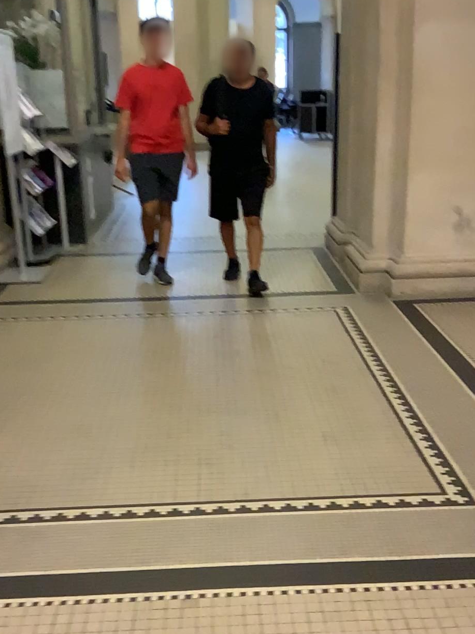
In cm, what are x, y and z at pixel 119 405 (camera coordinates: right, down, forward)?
(-55, 41, 384)

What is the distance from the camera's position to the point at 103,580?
2.48 meters

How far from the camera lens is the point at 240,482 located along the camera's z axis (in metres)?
3.08

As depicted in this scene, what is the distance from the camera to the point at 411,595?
7.77ft

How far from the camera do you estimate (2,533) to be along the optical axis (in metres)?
2.76

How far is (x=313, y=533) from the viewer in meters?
2.71

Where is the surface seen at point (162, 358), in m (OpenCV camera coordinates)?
(-0.41, 0.23, 4.47)

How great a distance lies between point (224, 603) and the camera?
2352 mm

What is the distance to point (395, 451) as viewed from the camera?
10.8 feet

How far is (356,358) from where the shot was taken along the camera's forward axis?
14.4 feet

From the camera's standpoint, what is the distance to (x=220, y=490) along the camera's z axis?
3.02m
